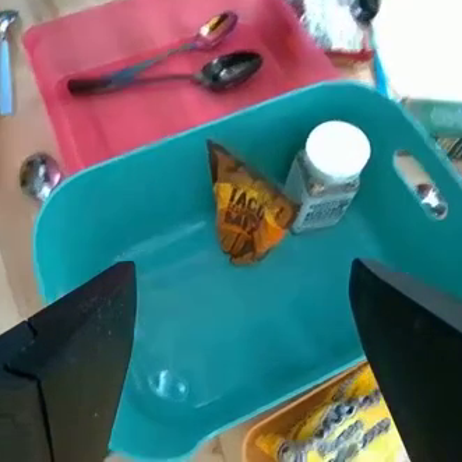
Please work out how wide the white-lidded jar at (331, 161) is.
The width of the white-lidded jar at (331, 161) is 5.2 centimeters.
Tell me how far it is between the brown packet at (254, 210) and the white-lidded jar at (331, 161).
The vector from the brown packet at (254, 210) to the white-lidded jar at (331, 161) has a length of 6.5 centimeters.
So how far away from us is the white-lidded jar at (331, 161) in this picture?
Measured from the camera, the white-lidded jar at (331, 161) is 32.2 centimeters away.
